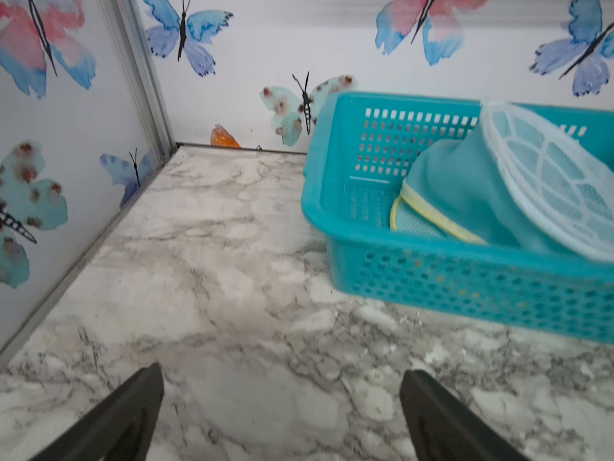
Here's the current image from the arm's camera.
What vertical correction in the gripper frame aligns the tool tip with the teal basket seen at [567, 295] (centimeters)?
down: 2.1cm
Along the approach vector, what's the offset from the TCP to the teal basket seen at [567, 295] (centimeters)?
around 7.1cm
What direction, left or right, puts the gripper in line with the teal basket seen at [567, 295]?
right
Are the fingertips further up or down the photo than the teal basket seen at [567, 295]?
down
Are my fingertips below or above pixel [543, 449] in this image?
above
